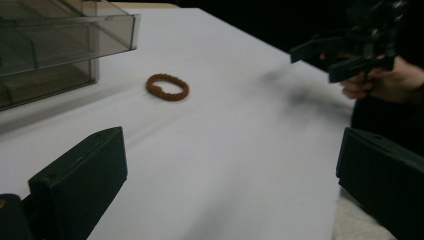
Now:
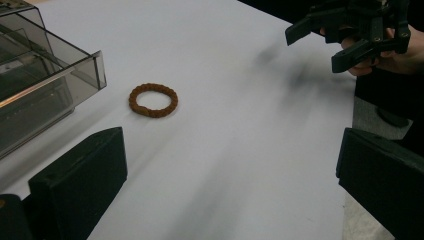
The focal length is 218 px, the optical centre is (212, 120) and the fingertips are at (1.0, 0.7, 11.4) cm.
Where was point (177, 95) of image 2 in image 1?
[188, 87]
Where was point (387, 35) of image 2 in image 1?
[377, 58]
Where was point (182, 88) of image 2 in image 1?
[194, 84]
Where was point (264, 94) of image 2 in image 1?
[266, 103]
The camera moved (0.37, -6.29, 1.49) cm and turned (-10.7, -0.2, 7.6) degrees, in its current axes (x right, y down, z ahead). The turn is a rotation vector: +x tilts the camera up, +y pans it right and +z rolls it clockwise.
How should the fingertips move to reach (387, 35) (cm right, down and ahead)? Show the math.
Match in image 1: (377, 58)
Lens distortion: small
Without the rotation = (377, 58) rotated by (10.7, 0.2, -7.6) degrees = (379, -13)
Shift in y = -13 - 35 = -48 px
Pixels from centre = -13 - 120 = -133 px
Depth = (focal length * move down - pixels from centre * move ahead) / shift = (218 * (-6.29) - (-133) * 1.49) / (-48) = (-1371.22 - (-198.17)) / (-48) = -1173.05 / (-48) = 24.4 cm
Right of the camera: about 19.9 cm
Down from the camera: about -9.6 cm
From the fingertips = (right, down, depth) - fingertips = (19.9, -9.6, 24.4) - (1.0, 0.7, 11.4) = (18.9, -10.3, 13.0) cm
Between the fingers? no
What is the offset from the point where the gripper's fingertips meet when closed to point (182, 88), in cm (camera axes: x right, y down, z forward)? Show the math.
Match in image 1: (194, 84)
Lens distortion: small
Without the rotation = (194, 84) rotated by (10.7, 0.2, -7.6) degrees = (186, 43)
Shift in y = 43 - 88 = -45 px
Pixels from centre = 43 - 120 = -77 px
Depth = (focal length * move down - pixels from centre * move ahead) / shift = (218 * (-6.29) - (-77) * 1.49) / (-45) = (-1371.22 - (-114.73)) / (-45) = -1256.49 / (-45) = 27.9 cm
Right of the camera = (x - centre x) * depth / focal length = (182 - 212) * 27.9 / 218 = -3.8 cm
Down from the camera = (y - centre y) * depth / focal length = (88 - 120) * 27.9 / 218 = -4.1 cm
From the fingertips = (right, down, depth) - fingertips = (-3.8, -4.1, 27.9) - (1.0, 0.7, 11.4) = (-4.8, -4.8, 16.5) cm
Between the fingers? no
